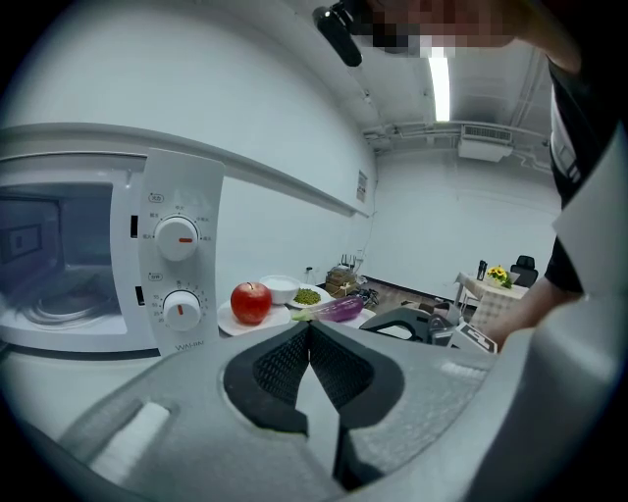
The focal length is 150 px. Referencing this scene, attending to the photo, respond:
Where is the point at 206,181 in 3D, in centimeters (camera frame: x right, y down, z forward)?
(-10.6, -6.8, 12.6)

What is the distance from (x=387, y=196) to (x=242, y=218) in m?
2.967

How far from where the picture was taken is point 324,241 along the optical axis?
2308mm

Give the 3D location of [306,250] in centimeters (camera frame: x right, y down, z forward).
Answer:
(-5.7, 2.8, 204.3)

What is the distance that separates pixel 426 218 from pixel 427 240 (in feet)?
1.470

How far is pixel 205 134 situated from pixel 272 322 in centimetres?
128.0

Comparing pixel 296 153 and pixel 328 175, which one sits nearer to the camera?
pixel 296 153

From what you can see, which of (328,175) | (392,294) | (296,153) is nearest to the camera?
(296,153)

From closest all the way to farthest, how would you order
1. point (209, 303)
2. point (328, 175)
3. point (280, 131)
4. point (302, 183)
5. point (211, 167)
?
1. point (211, 167)
2. point (209, 303)
3. point (280, 131)
4. point (302, 183)
5. point (328, 175)

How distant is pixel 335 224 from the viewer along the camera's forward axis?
2445 millimetres

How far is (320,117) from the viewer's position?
1524mm

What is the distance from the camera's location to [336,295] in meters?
2.248

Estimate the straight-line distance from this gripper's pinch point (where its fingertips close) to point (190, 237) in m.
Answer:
0.134

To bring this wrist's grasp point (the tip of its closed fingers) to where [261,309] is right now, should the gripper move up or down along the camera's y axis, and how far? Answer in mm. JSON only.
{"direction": "down", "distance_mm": 61}

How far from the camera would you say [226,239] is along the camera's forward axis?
3.978 ft

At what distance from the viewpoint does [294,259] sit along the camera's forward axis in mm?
1904

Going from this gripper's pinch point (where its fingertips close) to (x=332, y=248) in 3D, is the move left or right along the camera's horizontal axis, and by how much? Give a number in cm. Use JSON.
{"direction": "right", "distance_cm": 35.8}

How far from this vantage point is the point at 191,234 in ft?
0.377

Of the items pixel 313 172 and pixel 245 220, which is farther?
pixel 313 172

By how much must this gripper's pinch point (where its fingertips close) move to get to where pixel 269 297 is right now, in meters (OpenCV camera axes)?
(-0.090, 0.045, 0.172)

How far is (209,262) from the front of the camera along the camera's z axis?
0.145 m

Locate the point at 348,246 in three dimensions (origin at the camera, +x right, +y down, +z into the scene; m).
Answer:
(0.762, -0.038, 2.916)

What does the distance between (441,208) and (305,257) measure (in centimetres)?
274.8

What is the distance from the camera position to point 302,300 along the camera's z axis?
378 mm

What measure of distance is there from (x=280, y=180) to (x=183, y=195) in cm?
156.4

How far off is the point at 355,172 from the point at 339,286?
199.6 cm

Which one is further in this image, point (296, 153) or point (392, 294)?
point (392, 294)
